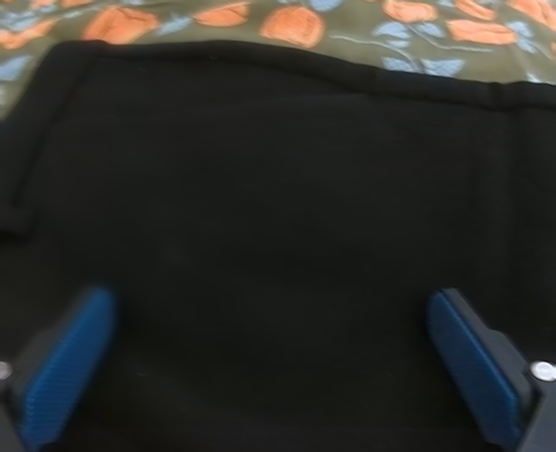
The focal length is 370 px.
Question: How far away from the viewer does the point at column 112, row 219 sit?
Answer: Depth: 11.6cm.

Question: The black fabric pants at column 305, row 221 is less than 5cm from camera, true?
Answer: no

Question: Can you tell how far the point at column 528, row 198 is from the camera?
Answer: About 11.1cm from the camera.

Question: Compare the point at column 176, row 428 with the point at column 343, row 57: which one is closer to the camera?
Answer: The point at column 176, row 428 is nearer.

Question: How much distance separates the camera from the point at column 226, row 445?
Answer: That's 8.6cm.

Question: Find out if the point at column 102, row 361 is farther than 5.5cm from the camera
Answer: yes

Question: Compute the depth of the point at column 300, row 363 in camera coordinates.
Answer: Roughly 9.8cm from the viewpoint.

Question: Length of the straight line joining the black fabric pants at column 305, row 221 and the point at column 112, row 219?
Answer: Around 6.4cm, point to point.

